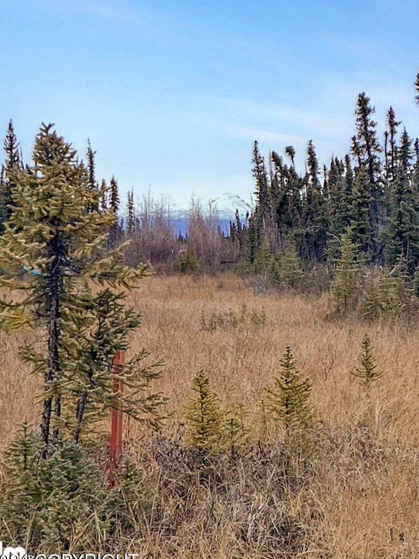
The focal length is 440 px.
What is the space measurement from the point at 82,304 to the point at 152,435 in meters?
1.93

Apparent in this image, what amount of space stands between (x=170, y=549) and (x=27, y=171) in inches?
91.6

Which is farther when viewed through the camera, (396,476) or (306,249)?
(306,249)

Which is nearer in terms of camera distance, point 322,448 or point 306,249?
point 322,448

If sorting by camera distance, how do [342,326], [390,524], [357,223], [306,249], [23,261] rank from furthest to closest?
[306,249]
[357,223]
[342,326]
[390,524]
[23,261]

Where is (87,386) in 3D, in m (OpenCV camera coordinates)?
(-0.67, 0.58, 2.43)

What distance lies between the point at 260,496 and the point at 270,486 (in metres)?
0.23

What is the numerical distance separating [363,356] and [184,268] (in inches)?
870

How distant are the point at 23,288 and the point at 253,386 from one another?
3.74m

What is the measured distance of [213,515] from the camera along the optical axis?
2896 millimetres

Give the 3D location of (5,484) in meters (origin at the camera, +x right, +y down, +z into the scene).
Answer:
(-1.21, 1.21, 2.66)

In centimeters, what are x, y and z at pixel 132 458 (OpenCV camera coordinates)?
(-60, 140, 350)

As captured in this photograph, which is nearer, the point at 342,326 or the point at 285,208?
the point at 342,326

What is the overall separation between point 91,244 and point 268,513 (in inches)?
82.4

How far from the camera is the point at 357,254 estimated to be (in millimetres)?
21083

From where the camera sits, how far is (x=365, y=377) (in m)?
5.37

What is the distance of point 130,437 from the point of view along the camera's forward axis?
13.3 feet

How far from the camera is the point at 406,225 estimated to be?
19.2 meters

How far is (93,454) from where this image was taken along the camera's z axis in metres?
3.55

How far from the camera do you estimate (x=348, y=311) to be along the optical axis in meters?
12.3

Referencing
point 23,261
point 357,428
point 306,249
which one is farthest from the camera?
point 306,249

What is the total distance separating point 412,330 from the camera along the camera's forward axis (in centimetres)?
945

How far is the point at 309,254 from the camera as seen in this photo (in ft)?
104
